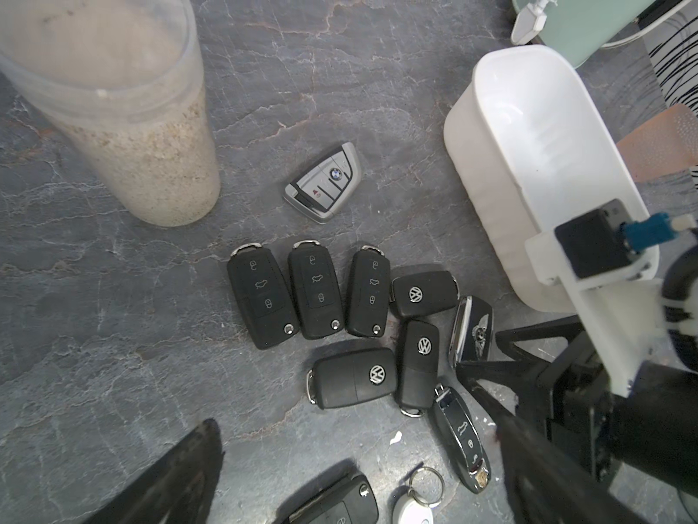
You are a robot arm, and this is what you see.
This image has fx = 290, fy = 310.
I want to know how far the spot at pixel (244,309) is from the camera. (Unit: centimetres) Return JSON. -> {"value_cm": 19.6}
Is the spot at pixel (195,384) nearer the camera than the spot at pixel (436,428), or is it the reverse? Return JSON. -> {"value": "spot at pixel (195,384)"}
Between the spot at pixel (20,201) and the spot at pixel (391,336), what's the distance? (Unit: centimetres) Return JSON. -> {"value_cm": 25.8}
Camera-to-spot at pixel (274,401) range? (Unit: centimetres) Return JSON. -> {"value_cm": 20.4}
